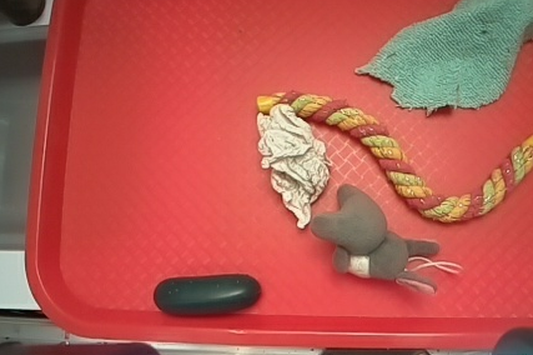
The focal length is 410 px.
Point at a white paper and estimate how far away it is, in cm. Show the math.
Location: (290, 163)
Opposite edges: (270, 112), (315, 197)
Apparent span = √((315 − 270)² + (197 − 112)²) = 96 px
True span ≈ 6.3 cm
Depth = focal length × true span / apparent span = 410 × 6.3 / 96 = 26.9 cm
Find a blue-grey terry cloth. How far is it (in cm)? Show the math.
Location: (473, 38)
Opposite edges: (446, 12), (504, 91)
Apparent span = √((504 − 446)² + (91 − 12)²) = 98 px
True span ≈ 6.8 cm
Depth = focal length × true span / apparent span = 410 × 6.8 / 98 = 28.4 cm
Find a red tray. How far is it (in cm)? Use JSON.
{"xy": [124, 14], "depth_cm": 30.2}
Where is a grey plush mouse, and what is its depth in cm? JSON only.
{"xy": [368, 239], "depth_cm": 24.4}
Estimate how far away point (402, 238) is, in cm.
27.9
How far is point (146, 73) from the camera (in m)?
0.297
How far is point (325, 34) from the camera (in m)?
0.295
